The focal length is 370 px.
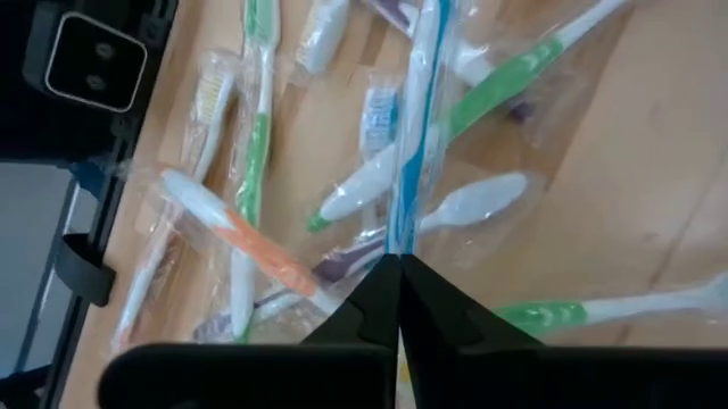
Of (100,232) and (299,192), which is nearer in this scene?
(299,192)

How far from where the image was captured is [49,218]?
1715 mm

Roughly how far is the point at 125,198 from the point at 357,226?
0.563 feet

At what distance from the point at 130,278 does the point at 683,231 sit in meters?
0.28

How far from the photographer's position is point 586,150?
0.441ft

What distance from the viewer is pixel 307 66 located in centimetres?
17.1

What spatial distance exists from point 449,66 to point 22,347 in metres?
2.45

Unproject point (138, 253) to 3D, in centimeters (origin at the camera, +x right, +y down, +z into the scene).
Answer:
(-14.1, 3.0, 23.1)

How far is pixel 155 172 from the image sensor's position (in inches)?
8.94

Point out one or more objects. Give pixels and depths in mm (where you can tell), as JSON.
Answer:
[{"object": "blue-and-white toothbrush", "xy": [415, 125]}, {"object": "orange-handled toothbrush", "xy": [246, 245], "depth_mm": 168}, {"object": "green-handled toothbrush", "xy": [499, 84], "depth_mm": 142}]

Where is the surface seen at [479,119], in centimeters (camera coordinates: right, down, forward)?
(4.7, -3.5, 14.9)

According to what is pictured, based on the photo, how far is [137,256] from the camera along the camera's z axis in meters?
0.23

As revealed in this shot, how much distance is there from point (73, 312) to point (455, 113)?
0.29 metres

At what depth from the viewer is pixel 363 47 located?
0.17 meters

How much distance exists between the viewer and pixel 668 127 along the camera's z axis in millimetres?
125

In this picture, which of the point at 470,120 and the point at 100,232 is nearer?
the point at 470,120

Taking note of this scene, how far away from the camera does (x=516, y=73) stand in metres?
0.14

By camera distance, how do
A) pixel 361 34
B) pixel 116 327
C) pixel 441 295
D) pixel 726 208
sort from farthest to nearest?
pixel 116 327
pixel 361 34
pixel 726 208
pixel 441 295
